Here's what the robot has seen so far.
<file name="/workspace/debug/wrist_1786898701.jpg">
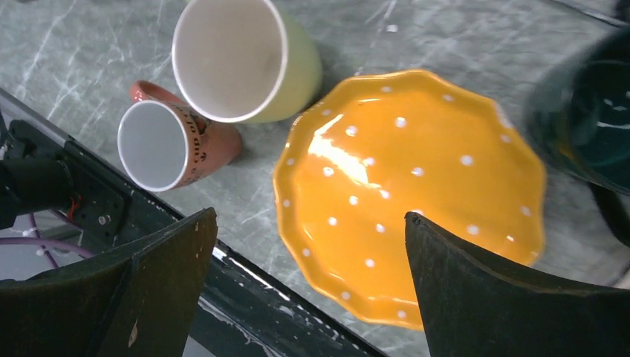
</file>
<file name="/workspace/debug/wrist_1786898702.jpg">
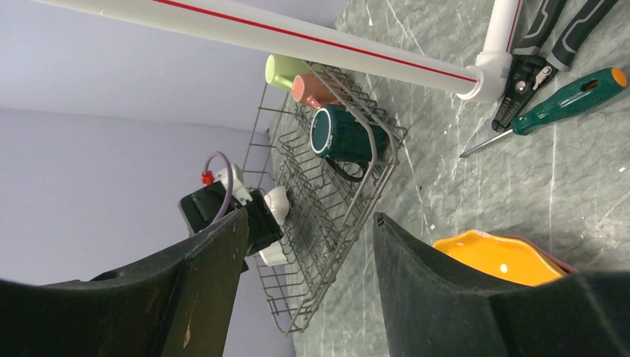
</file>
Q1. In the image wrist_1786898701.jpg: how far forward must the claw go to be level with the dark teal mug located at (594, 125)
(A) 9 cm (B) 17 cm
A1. (A) 9 cm

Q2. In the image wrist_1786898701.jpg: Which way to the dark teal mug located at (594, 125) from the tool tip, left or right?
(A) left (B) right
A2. (B) right

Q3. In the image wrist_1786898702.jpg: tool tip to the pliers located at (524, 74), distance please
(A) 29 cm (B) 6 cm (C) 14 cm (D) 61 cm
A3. (A) 29 cm

